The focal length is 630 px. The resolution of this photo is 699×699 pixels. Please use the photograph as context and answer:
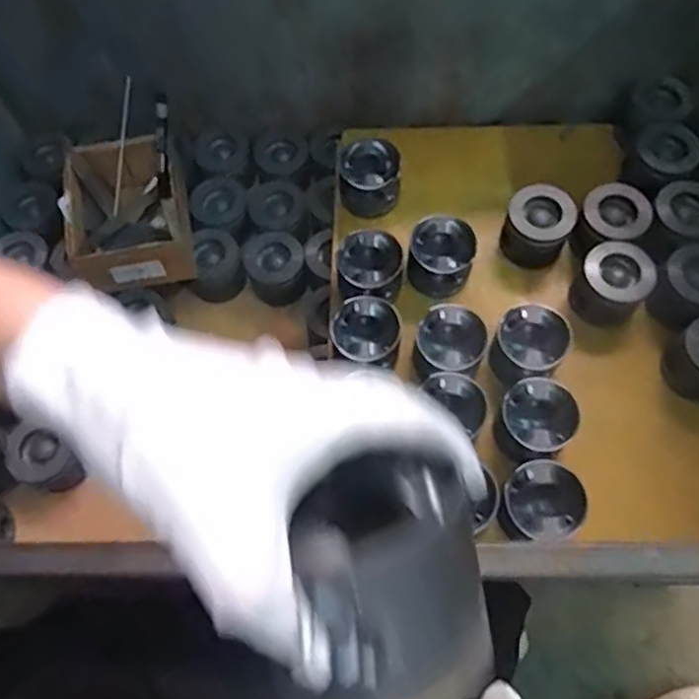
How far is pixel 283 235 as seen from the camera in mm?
946

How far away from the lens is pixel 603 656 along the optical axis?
3.169 feet

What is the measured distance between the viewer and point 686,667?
0.930 m

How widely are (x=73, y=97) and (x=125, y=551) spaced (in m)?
0.798

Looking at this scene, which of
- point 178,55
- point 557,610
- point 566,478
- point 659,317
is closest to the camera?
point 566,478

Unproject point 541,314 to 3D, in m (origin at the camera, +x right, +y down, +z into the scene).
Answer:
(0.246, -0.044, 0.804)

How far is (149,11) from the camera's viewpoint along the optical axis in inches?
33.88

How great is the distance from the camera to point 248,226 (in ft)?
3.243

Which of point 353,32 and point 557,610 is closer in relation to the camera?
point 353,32

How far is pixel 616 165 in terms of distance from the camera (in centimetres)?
97.7

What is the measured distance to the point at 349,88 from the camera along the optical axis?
0.954 meters

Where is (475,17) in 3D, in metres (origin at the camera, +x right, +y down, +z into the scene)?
(0.170, -0.447, 0.843)

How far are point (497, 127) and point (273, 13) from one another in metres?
0.386

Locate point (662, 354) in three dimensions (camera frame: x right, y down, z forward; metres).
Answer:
(0.406, 0.006, 0.815)

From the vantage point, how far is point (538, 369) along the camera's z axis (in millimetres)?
769

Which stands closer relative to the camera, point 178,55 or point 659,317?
point 659,317

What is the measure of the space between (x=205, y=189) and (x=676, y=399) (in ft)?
2.456

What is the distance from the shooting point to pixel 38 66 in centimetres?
88.8

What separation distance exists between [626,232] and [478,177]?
25.7cm

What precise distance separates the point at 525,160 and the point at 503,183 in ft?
0.171

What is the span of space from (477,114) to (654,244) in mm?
342

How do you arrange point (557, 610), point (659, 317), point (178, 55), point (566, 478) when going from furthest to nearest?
point (557, 610) → point (178, 55) → point (659, 317) → point (566, 478)

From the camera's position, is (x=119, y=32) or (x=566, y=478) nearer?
(x=566, y=478)
